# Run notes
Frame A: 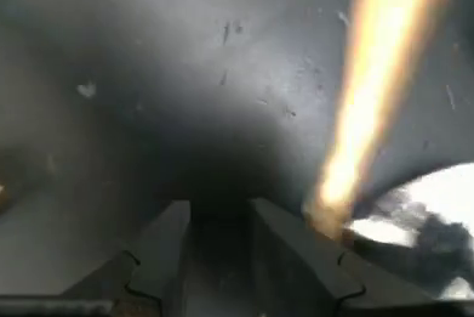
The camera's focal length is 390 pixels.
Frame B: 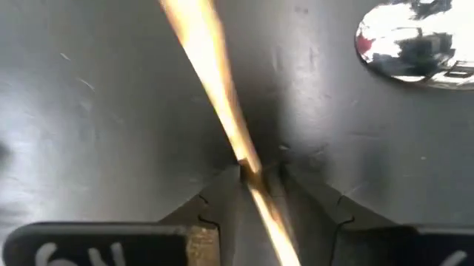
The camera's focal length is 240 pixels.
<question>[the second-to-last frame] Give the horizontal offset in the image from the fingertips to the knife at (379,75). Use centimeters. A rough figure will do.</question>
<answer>4 cm to the right.</answer>
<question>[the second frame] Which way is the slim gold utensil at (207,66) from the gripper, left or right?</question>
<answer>Left.</answer>
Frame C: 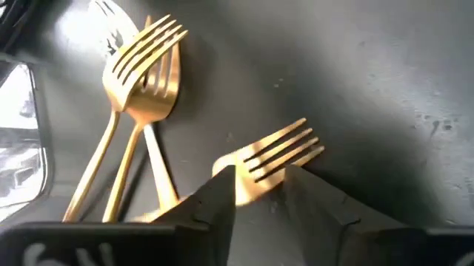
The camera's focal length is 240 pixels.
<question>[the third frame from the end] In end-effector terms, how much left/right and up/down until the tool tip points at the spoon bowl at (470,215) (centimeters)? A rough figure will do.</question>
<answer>7 cm to the right; 0 cm up.</answer>
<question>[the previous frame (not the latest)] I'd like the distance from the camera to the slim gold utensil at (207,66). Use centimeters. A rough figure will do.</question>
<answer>10 cm.</answer>
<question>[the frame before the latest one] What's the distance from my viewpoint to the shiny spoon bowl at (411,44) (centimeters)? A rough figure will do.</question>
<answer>9 cm.</answer>
